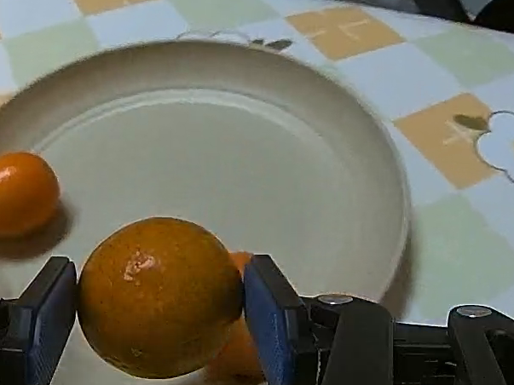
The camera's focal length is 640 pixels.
Input: Tapping the yellowish fruit located at [158, 306] on its right edge sends it which way, toward the centre or away from the centre of the image?
Output: away from the centre
Input: If the yellowish fruit located at [158, 306] were pushed a little toward the right edge of the frame, would it get farther from the centre?
Output: no
